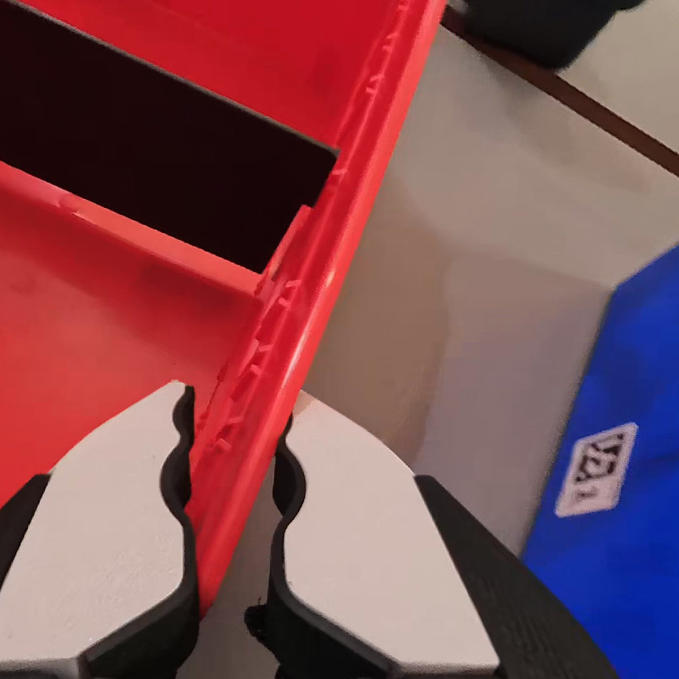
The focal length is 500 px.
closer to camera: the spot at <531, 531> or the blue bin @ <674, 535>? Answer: The blue bin @ <674, 535>, I think.
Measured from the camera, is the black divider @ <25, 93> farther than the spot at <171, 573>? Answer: Yes
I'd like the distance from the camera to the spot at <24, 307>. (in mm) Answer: It's 187mm away.
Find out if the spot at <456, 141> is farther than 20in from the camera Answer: No
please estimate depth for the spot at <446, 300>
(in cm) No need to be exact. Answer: It's roughly 28cm from the lens.
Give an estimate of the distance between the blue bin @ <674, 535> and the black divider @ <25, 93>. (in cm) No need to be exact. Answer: About 26cm.
